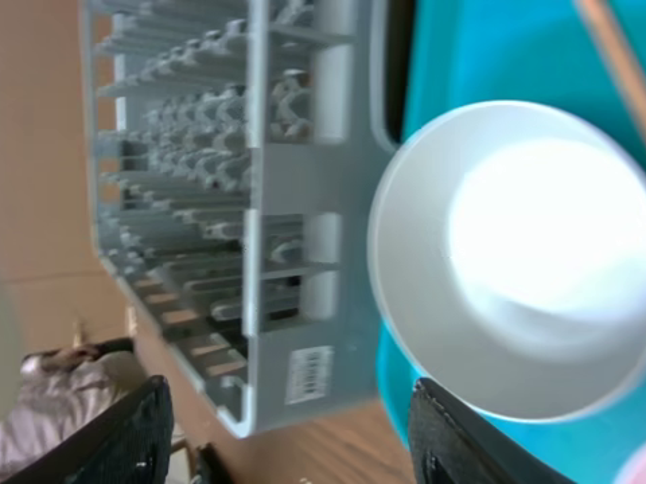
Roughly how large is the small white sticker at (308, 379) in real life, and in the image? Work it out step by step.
Real span ≈ 3.2 cm
Endpoints: (306, 401), (313, 347)
Apparent span = √((313 - 306)² + (401 - 347)²) = 54 px
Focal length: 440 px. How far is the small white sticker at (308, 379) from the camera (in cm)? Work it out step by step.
Distance = focal length · real span / apparent span = 440 · 3.2 / 54 = 26.1 cm
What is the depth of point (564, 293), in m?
0.184
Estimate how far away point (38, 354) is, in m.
0.829
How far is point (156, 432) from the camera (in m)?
0.086
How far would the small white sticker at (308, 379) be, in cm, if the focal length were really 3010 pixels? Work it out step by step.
Distance = focal length · real span / apparent span = 3010 · 3.2 / 54 = 178.4 cm
